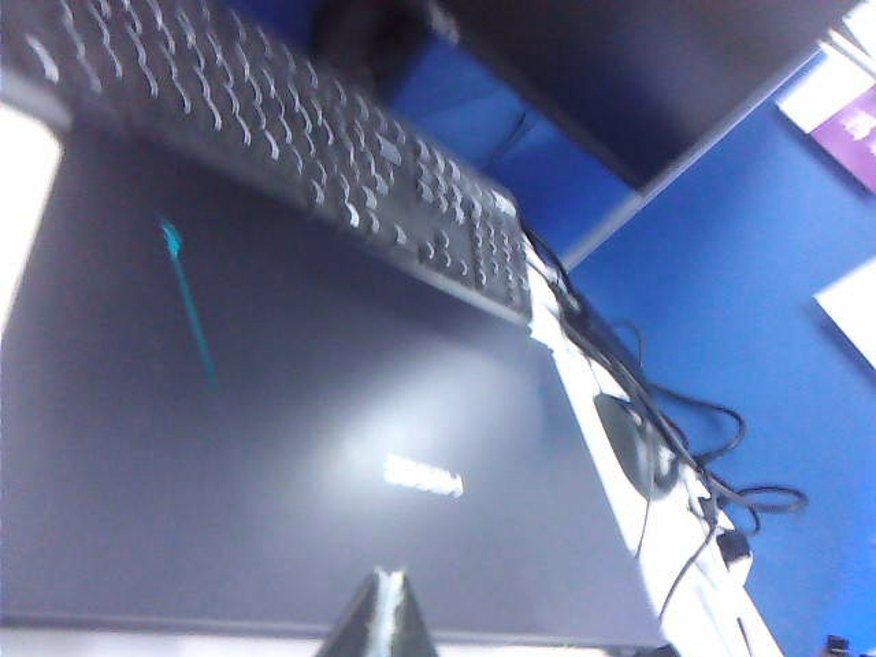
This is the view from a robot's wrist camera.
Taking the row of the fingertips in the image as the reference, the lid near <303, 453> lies above it.
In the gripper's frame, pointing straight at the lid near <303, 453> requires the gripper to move down.
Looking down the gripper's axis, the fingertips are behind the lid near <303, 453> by 15.0 cm.
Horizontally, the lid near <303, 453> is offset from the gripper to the left.
